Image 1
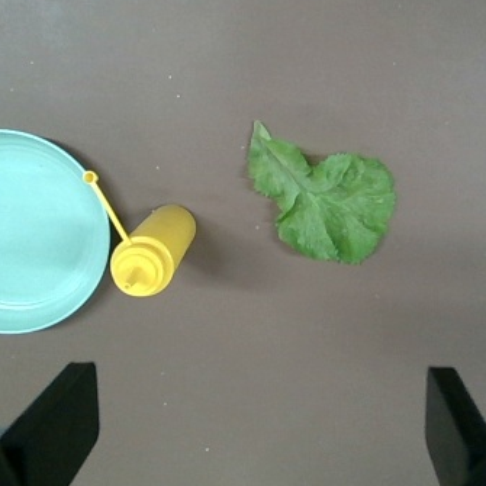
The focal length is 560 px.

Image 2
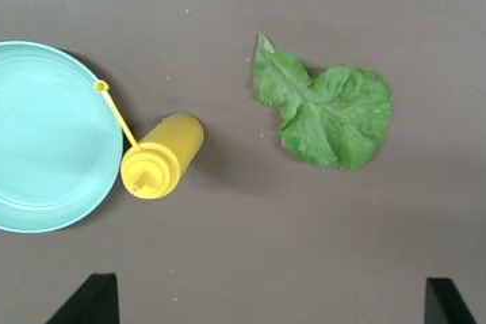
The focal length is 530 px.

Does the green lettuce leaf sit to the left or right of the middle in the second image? right
